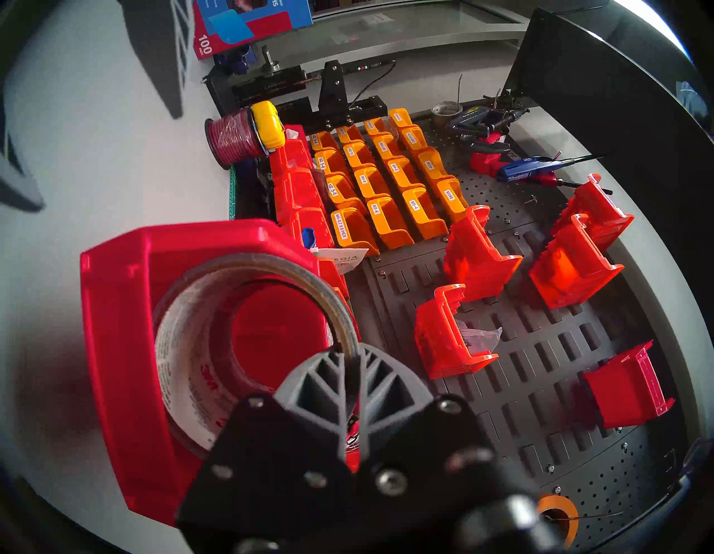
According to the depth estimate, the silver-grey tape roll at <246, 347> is 15.8 cm from the camera.
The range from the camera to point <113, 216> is 19.6 cm.
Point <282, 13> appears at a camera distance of 42.5 cm.
